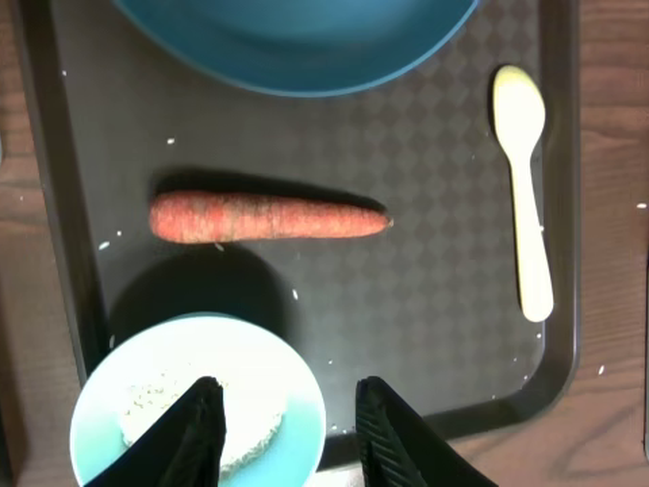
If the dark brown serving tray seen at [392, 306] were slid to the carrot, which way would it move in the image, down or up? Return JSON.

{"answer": "up"}

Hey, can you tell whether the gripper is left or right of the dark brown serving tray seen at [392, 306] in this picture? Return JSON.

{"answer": "left"}

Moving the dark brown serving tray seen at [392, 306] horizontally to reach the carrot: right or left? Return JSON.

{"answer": "left"}

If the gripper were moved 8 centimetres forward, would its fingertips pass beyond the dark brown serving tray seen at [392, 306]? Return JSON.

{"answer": false}

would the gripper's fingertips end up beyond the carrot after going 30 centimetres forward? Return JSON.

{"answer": true}

